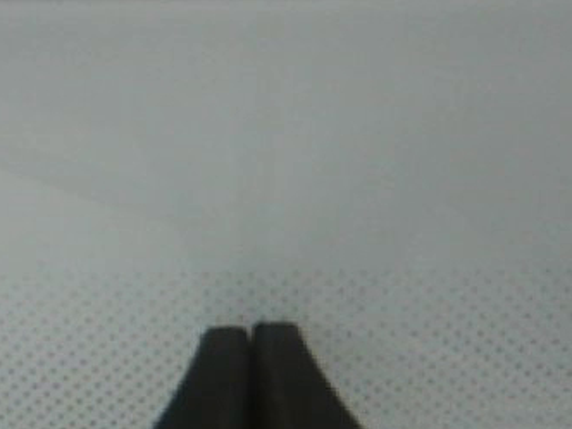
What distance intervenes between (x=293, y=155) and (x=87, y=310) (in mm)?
38

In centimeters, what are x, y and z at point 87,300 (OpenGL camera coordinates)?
(-2.9, -1.2, -12.2)

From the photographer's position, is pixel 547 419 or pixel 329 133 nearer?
pixel 329 133

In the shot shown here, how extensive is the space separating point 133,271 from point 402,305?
39 mm

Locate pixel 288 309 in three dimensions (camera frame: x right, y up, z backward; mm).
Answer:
(0, -14, -124)

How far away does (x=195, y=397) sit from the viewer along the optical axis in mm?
97

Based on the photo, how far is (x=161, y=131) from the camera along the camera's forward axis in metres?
0.111

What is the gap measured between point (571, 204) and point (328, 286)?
0.115 ft

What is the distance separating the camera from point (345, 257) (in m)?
0.120

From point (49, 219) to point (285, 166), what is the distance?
0.033m

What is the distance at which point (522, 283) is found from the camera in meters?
0.123

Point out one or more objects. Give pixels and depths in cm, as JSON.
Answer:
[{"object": "door panel", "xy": [257, 114], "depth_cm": 11.0}]

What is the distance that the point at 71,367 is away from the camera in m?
0.126

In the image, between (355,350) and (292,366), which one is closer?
(292,366)

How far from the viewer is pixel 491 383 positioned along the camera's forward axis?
13.0 centimetres

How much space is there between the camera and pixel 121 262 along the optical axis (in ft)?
0.391

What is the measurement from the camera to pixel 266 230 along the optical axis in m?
0.118
